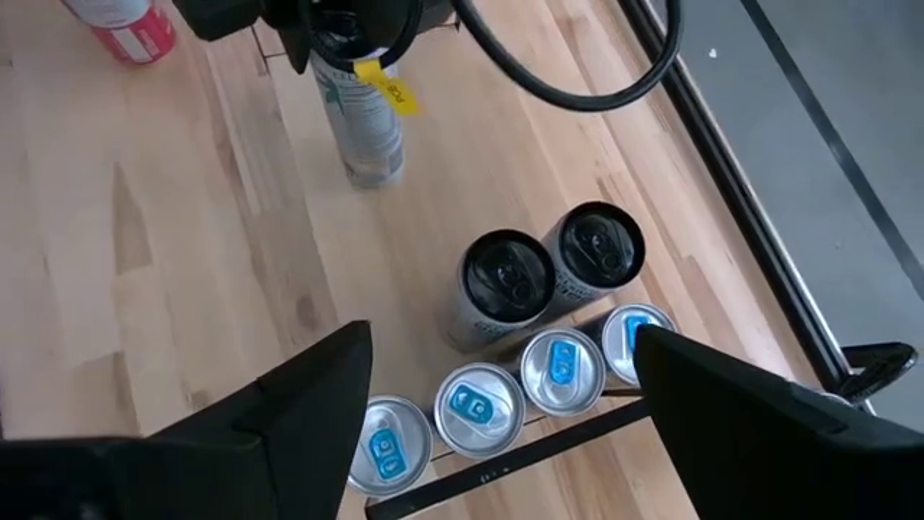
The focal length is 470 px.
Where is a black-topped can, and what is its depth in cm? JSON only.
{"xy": [506, 291], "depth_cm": 26.2}
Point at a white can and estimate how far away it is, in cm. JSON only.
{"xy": [364, 120], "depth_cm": 33.8}
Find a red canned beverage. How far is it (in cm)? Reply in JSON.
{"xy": [130, 23], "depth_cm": 43.0}
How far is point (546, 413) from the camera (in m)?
0.271
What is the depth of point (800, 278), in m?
0.513
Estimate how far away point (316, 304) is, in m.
0.440
